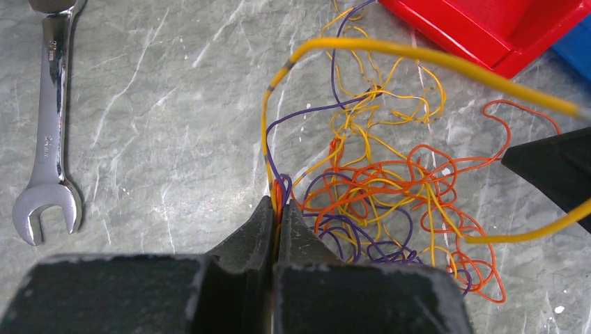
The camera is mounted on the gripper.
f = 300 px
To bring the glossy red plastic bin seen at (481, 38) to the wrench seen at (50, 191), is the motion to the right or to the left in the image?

Left

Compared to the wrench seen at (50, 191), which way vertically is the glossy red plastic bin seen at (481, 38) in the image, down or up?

Up

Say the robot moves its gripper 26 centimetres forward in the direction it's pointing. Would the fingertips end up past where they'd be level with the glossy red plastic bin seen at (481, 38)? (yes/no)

Yes

